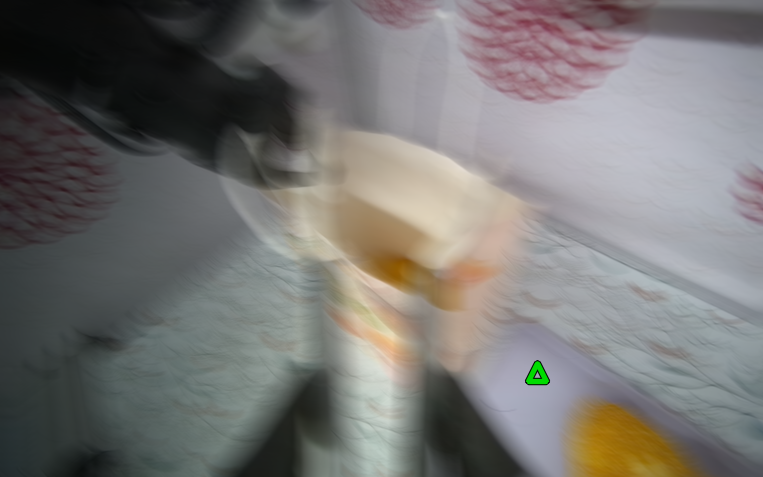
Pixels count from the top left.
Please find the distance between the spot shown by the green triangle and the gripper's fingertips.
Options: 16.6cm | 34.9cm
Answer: 34.9cm
